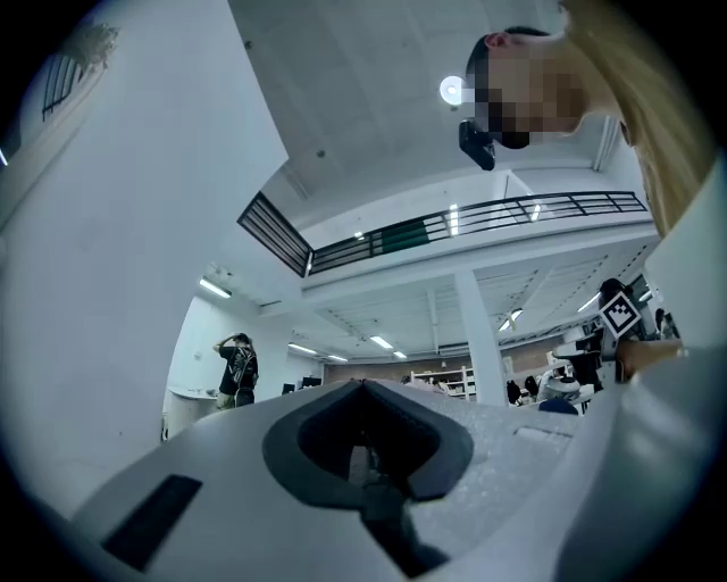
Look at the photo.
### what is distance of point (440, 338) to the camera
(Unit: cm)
About 516.4 cm

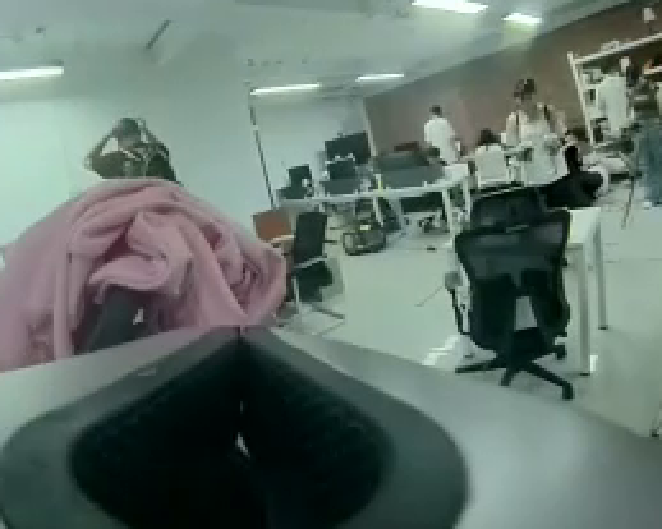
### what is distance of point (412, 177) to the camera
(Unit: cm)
About 511.5 cm

